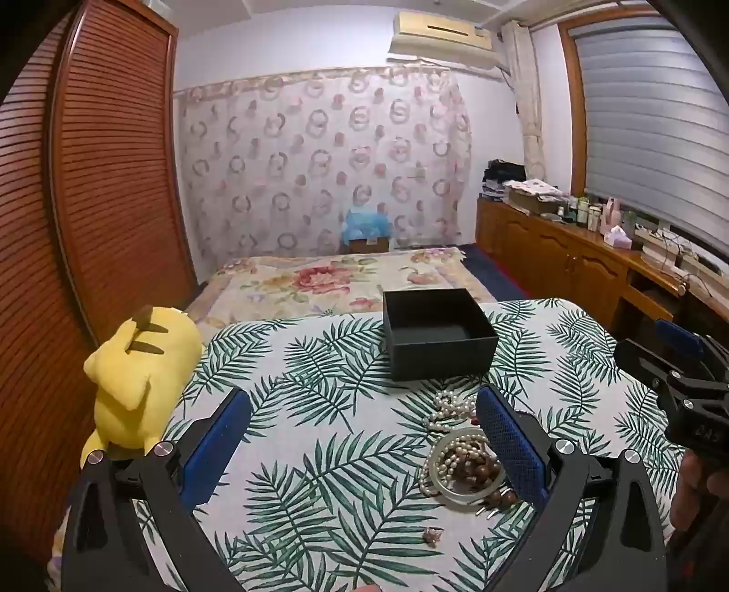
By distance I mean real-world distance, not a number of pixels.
**Question:** Give me the direct distance from pixel (x=136, y=402) to pixel (x=345, y=523).
**Answer:** About 455 mm

**Question:** How much extra distance from the camera does pixel (x=261, y=301) have compared with pixel (x=305, y=342)?
**Answer:** About 708 mm

**Question:** Who's farther from the camera here, pixel (x=345, y=523) or pixel (x=330, y=186)?
**Answer:** Pixel (x=330, y=186)

**Question:** Between pixel (x=136, y=402) and pixel (x=545, y=260), which is at greater depth?
**Answer:** Pixel (x=545, y=260)

**Question:** If you measured straight from pixel (x=266, y=98) to pixel (x=545, y=260) with a ruler, what would you get?
**Answer:** About 2290 mm

**Question:** Is the gap between the camera and pixel (x=266, y=98) smaller than 1000 mm?
**Answer:** No

